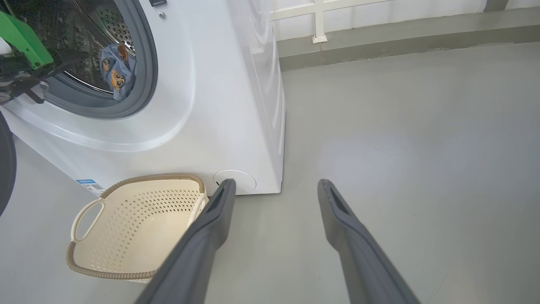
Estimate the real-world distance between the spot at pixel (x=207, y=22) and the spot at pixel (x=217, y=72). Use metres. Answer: I'd say 0.064 metres.
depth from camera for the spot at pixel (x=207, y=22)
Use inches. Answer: The spot at pixel (x=207, y=22) sits about 9.6 inches away.
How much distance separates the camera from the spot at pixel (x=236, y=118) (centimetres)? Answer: 34.5 centimetres or so.
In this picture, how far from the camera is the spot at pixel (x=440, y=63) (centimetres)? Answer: That's 79.7 centimetres.
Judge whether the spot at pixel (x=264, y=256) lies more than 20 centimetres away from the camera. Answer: Yes.
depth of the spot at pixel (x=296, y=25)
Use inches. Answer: Maybe 36.1 inches.
